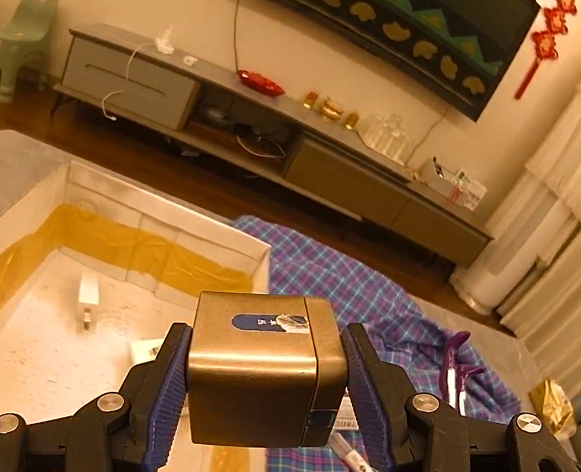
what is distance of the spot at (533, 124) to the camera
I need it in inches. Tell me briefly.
From the lens, the spot at (533, 124) is about 70.5 in away.
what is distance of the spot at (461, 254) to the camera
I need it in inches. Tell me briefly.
From the lens, the spot at (461, 254) is about 71.6 in away.
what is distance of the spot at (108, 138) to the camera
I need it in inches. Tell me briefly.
From the lens, the spot at (108, 138) is about 59.0 in away.
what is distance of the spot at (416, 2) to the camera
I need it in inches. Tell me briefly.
From the lens, the spot at (416, 2) is about 53.8 in away.
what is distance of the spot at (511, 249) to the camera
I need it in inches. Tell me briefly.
From the lens, the spot at (511, 249) is about 69.0 in away.
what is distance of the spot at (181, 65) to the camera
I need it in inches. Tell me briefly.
From the lens, the spot at (181, 65) is about 53.0 in away.
